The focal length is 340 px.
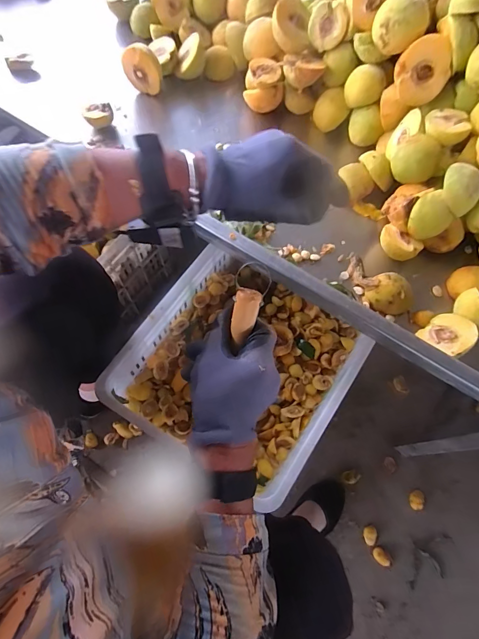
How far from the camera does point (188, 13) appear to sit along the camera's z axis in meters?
0.765

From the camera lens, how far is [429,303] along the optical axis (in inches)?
20.15

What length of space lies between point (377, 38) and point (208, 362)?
54.1 cm

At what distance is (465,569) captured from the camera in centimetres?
72.0

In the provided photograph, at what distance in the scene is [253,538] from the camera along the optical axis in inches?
10.63

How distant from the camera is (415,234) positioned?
20.90 inches

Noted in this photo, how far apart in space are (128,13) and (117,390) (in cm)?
75.3

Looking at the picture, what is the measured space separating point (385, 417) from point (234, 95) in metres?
0.795

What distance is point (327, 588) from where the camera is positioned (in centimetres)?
31.8

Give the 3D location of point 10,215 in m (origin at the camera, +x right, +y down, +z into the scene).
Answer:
(-0.185, -0.077, 0.285)

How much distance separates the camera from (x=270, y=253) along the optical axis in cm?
48.6

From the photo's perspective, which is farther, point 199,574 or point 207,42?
point 207,42

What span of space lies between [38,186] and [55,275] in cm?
24.8

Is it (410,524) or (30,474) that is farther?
(410,524)

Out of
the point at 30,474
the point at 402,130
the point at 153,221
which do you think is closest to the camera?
the point at 30,474

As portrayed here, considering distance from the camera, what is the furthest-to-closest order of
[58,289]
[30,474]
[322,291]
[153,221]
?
[58,289]
[322,291]
[153,221]
[30,474]

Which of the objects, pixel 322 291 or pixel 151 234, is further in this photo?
pixel 322 291

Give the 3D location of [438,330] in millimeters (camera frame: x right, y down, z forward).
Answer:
(261, 24, 466)

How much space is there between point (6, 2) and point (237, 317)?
98.7cm

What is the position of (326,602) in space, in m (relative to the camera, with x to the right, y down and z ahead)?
(0.085, 0.286, 0.308)

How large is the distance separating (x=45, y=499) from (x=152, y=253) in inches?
26.55

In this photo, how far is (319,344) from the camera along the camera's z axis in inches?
28.76

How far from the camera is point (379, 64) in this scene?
61.2cm
